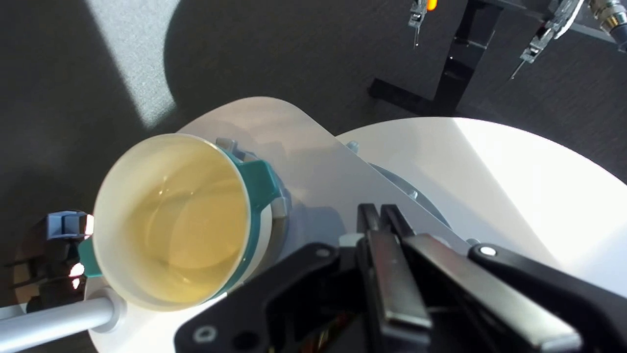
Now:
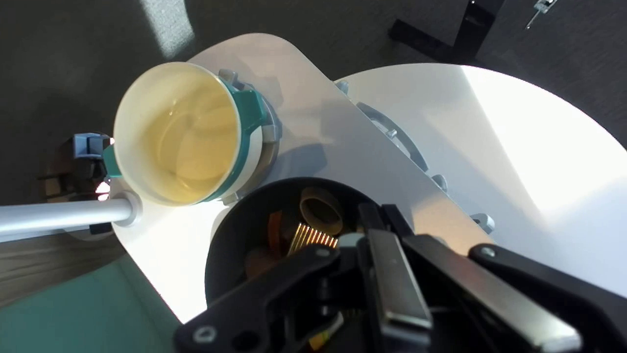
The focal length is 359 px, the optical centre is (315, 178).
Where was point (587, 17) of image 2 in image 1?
[553, 67]
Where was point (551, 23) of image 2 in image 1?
[520, 73]
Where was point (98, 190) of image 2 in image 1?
[72, 273]
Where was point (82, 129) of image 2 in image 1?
[56, 208]
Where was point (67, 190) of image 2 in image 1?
[38, 276]
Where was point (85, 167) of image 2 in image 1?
[59, 248]
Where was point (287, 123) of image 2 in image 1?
[296, 193]
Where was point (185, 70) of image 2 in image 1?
[178, 142]
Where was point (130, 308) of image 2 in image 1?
out of view
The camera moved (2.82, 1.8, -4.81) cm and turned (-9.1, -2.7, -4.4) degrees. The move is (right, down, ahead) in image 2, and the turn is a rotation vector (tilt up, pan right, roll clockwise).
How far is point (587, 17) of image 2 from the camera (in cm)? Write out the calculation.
Match in image 1: (553, 67)
Lens distortion: small
Without the rotation = (553, 67) rotated by (9.1, 2.7, 4.4) degrees = (605, 17)
Parallax in x = 605 - 587 = 18 px
Pixels from centre = 605 - 315 = 290 px
Depth = (focal length * move right - pixels from centre * move ahead) / parallax = (359 * 2.82 - 290 * (-4.81)) / 18 = (1012.38 - (-1394.9)) / 18 = 2407.28 / 18 = 133.7 cm
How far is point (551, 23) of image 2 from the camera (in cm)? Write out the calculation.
Match in image 1: (520, 73)
Lens distortion: small
Without the rotation = (520, 73) rotated by (9.1, 2.7, 4.4) degrees = (567, 22)
Parallax in x = 567 - 551 = 16 px
Pixels from centre = 567 - 315 = 252 px
Depth = (focal length * move right - pixels from centre * move ahead) / parallax = (359 * 2.82 - 252 * (-4.81)) / 16 = (1012.38 - (-1212.12)) / 16 = 2224.5 / 16 = 139.0 cm
